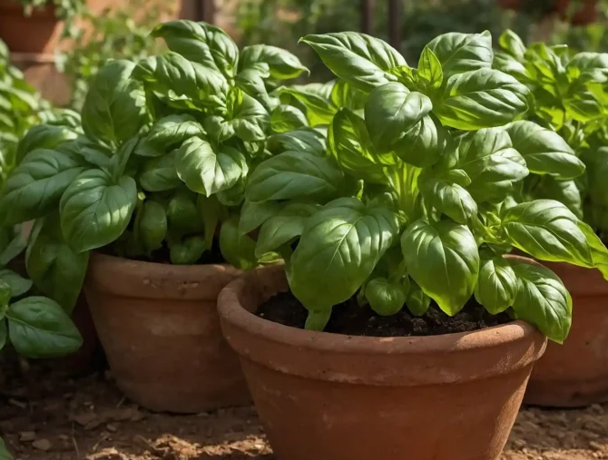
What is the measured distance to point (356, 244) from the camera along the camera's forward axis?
1.59 m

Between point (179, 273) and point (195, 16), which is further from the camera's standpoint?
point (195, 16)

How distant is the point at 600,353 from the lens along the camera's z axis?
225cm

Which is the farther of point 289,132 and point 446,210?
point 289,132

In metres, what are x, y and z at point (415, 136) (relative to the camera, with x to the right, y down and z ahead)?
(0.19, -0.16, 1.58)

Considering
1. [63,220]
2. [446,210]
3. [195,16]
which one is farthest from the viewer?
[195,16]

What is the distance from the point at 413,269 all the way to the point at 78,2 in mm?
3582

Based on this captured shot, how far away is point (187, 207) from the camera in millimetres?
2137

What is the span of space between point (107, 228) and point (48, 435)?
541mm

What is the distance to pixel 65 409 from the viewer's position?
2.31m

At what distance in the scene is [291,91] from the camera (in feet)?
6.74

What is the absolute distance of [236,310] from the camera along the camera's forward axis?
180 centimetres

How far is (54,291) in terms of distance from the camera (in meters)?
2.14

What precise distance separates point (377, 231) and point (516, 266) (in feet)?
1.14

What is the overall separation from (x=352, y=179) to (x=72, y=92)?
291cm

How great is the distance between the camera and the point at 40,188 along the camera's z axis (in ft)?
6.84

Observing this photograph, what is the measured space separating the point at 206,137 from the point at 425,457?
33.9 inches

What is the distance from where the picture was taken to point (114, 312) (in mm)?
2217

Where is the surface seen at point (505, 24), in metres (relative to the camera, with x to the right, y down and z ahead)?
(1.50, -1.53, 6.76)

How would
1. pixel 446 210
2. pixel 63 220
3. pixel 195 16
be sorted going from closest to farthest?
pixel 446 210
pixel 63 220
pixel 195 16

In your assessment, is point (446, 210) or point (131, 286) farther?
point (131, 286)

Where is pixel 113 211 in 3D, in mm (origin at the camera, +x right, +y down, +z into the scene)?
(-400, -39, 1976)

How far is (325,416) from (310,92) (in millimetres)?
758
